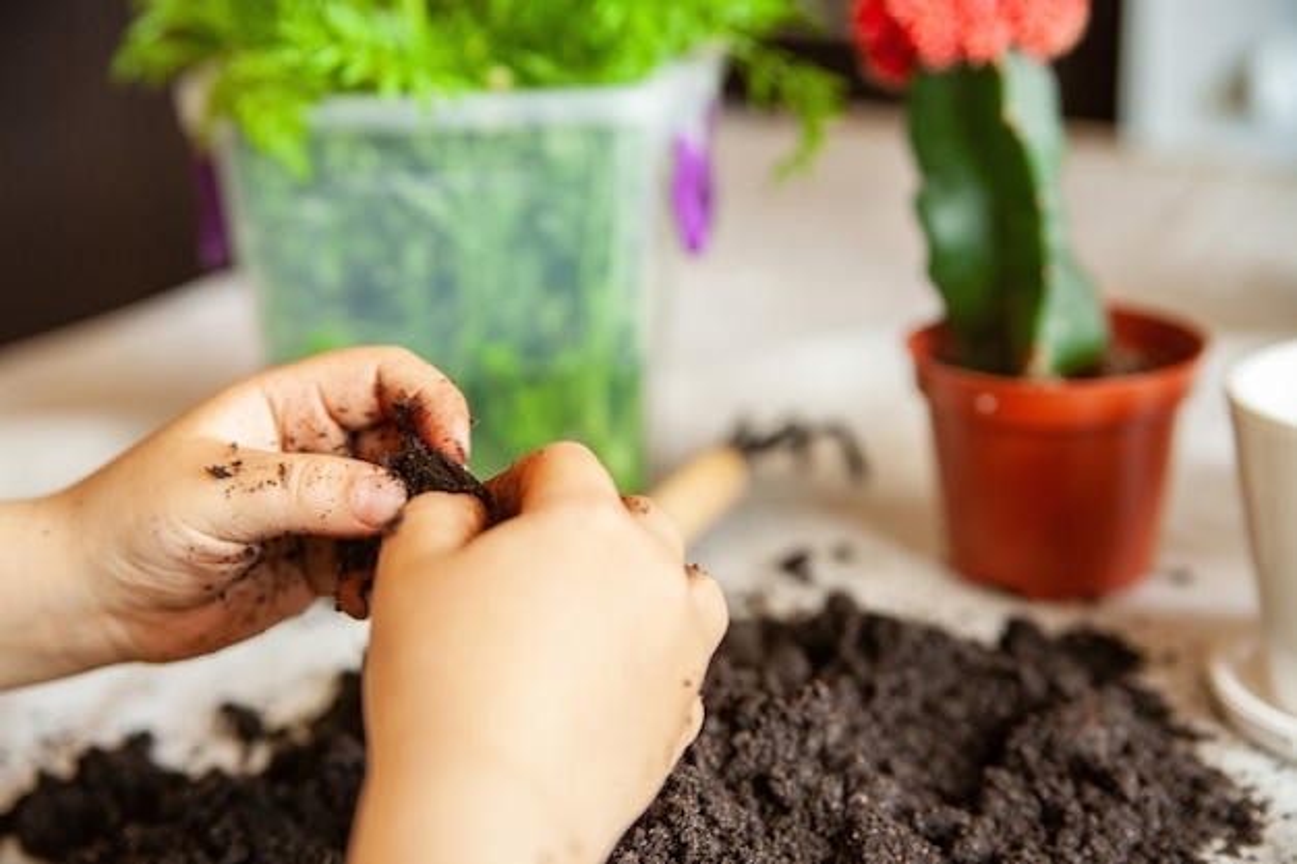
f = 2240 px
Measured from the camera, the terracotta pot at (x=1057, y=463) is 50 cm away.
A gripper closing on the white and green planter at (x=485, y=245) needs an opening of about 11 cm.
A ruler laid along the plant pot rim at (x=1068, y=392) would read about 6 cm.
For the terracotta pot at (x=1057, y=463), the width is 7 cm.
